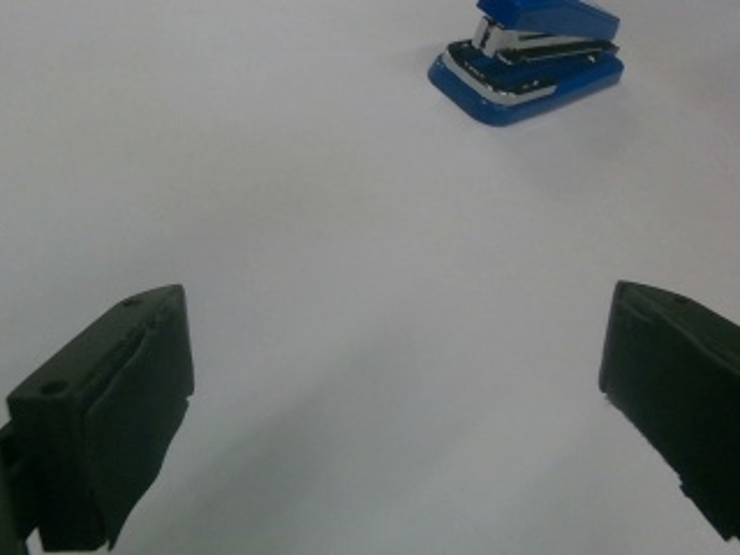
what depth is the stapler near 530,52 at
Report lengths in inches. around 10.7 in
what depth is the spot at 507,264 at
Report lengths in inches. around 8.2 in
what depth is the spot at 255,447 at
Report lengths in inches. around 5.5 in
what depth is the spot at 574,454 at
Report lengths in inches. around 6.4 in
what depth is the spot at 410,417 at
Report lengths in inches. around 6.2 in
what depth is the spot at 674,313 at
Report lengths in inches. around 3.2 in
